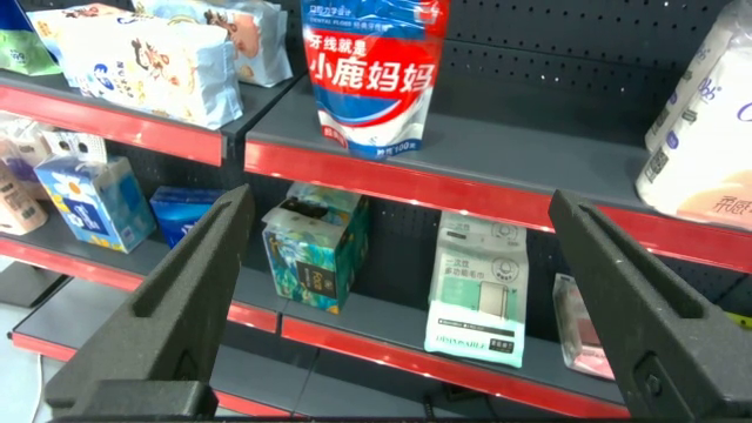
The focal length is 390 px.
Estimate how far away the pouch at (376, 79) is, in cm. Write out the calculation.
Real size: about 13.4 cm
Endpoints: (310, 79), (436, 79)
Size in the image = 436 - 310 = 126 px
Depth = focal length * real size / size in the image = 390 * 13.4 / 126 = 41.5 cm
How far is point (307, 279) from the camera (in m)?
0.679
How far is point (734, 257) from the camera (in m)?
0.395
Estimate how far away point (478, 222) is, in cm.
76.9
